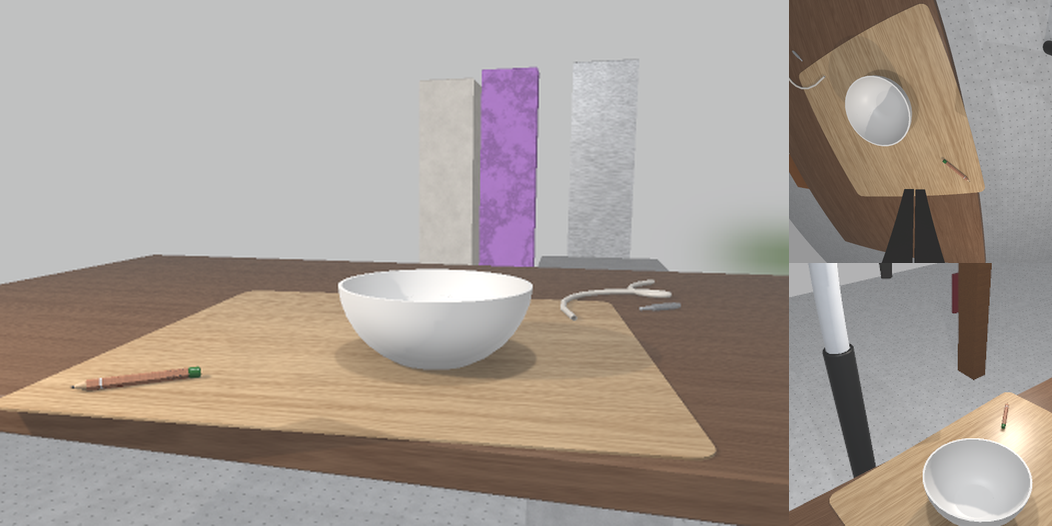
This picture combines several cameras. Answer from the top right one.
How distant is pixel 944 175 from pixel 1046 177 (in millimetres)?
1319

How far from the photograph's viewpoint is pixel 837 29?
42.3 centimetres

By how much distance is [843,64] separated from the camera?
459 millimetres

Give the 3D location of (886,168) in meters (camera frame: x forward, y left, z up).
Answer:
(0.565, 0.097, -0.105)

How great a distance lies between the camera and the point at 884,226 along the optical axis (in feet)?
2.358

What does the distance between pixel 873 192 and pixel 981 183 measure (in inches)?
13.83

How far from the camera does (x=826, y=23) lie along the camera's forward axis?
42.3cm

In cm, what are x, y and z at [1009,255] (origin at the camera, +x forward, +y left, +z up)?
(194.3, -106.1, -146.3)

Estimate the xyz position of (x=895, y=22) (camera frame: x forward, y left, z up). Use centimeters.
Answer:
(37.5, 5.0, 22.4)

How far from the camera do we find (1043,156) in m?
1.327

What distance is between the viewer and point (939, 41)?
0.367 metres

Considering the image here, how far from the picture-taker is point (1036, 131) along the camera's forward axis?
126.9 centimetres

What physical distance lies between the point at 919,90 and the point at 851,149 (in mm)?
290

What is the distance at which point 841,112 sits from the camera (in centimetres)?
53.0

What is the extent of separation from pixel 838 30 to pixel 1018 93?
115.0cm

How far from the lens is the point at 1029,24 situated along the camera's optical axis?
994 millimetres
